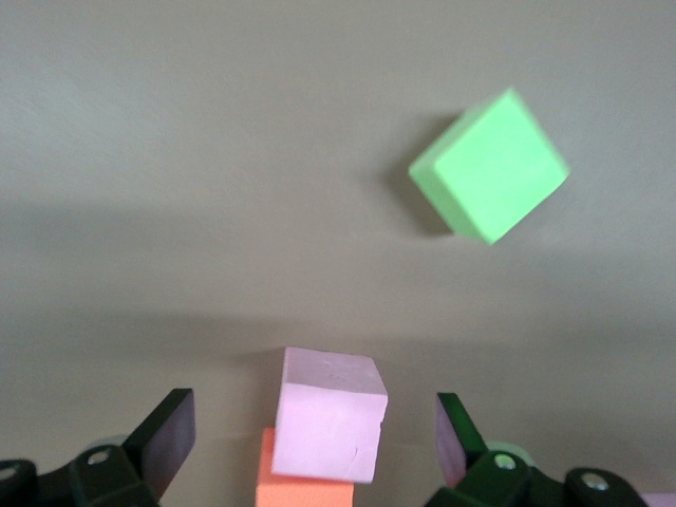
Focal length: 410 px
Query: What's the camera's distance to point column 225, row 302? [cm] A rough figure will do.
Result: It's roughly 29 centimetres from the lens.
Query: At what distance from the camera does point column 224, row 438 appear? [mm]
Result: Point column 224, row 438 sits about 302 millimetres away.
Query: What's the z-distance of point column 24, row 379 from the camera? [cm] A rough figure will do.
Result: The camera is 28 centimetres from point column 24, row 379.
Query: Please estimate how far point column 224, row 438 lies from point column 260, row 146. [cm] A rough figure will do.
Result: Around 21 centimetres.
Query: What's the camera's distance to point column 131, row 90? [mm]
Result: It's about 258 millimetres away.
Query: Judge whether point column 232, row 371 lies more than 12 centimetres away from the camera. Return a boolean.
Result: true
